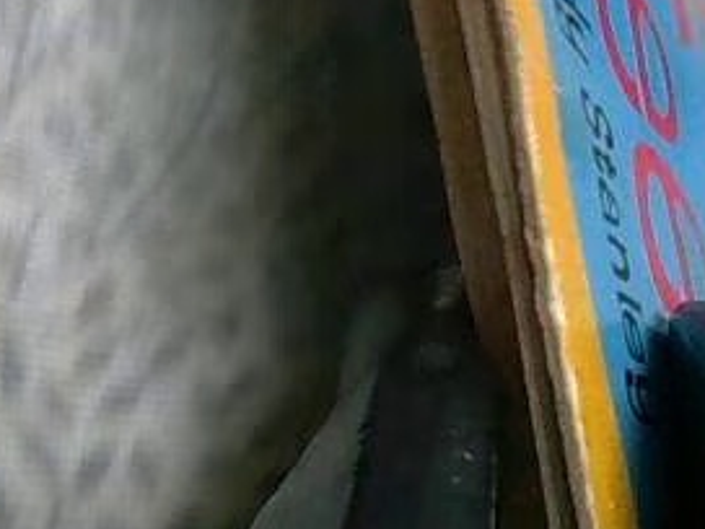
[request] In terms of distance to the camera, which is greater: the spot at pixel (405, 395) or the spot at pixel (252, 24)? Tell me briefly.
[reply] The spot at pixel (252, 24) is further.
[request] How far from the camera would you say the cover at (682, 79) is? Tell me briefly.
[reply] 0.13 metres.
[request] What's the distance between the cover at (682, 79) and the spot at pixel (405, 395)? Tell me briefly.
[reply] Just about 0.08 metres.
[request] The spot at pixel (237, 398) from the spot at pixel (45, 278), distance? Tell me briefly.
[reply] Estimated: 0.02 metres.
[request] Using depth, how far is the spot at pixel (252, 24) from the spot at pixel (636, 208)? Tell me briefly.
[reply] Just about 0.04 metres.
